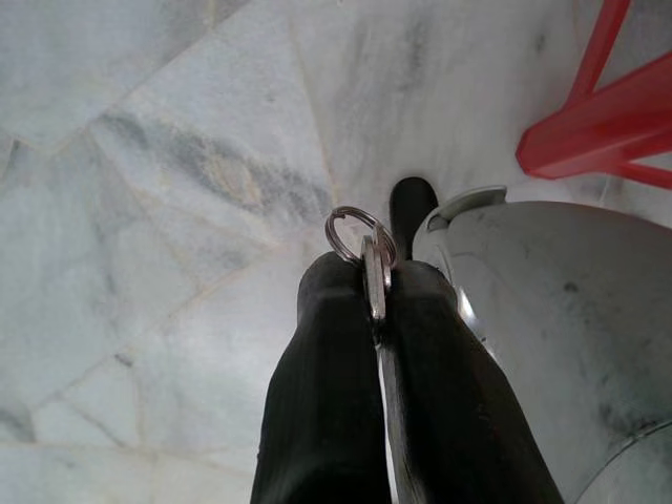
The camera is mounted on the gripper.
1. what's the real distance the spot at (59, 176) to the silver key @ (372, 258)
[cm] Roughly is fine. Answer in JSON.
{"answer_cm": 75}
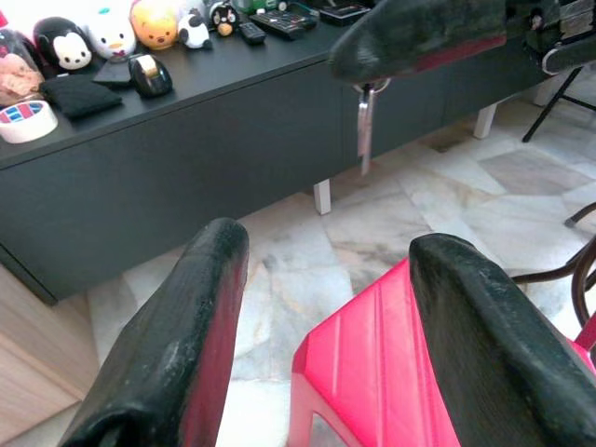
2. what's the real distance the spot at (429, 203) to the spot at (320, 111)
[cm] Roughly is fine. Answer in JSON.
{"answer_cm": 54}
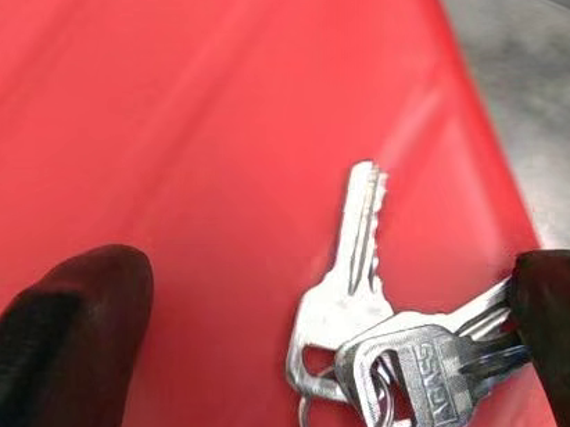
3. what's the real distance the spot at (7, 20) to the spot at (504, 412)
[cm] Roughly is fine. Answer in JSON.
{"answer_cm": 14}
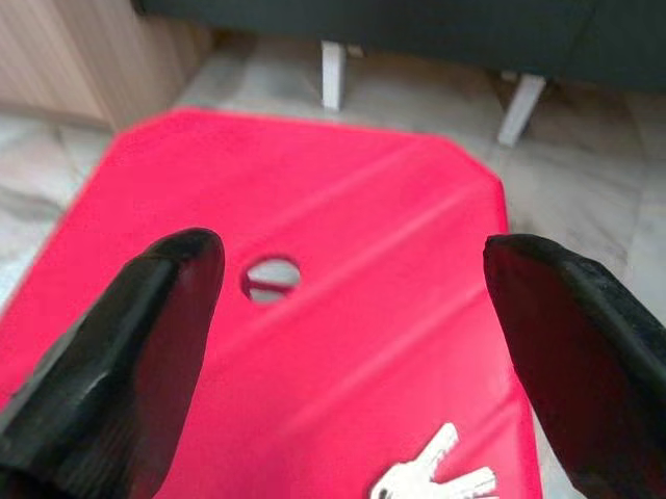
4. what's the real distance the silvery metal keys @ (435, 480) to the spot at (78, 171)
[cm] Roughly is fine. Answer in JSON.
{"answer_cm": 93}
